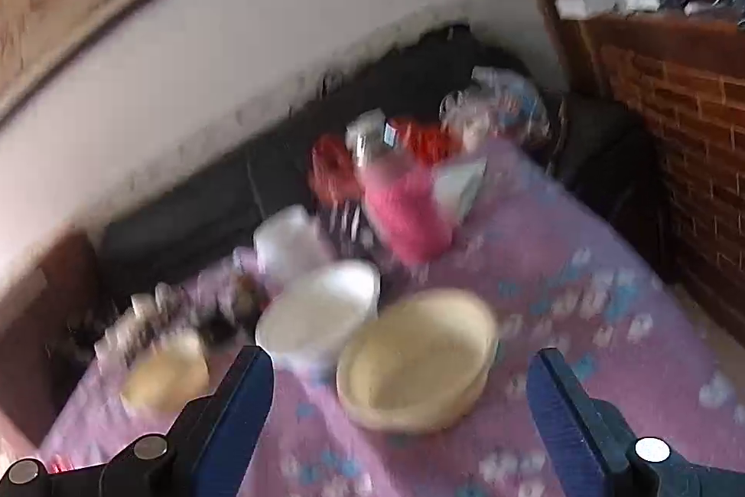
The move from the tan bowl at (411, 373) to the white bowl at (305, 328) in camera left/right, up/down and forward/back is 0.122 m to the left, 0.020 m up and 0.105 m forward.
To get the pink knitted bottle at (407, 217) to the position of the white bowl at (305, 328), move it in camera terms 0.120 m to the left, 0.131 m down and 0.033 m back.
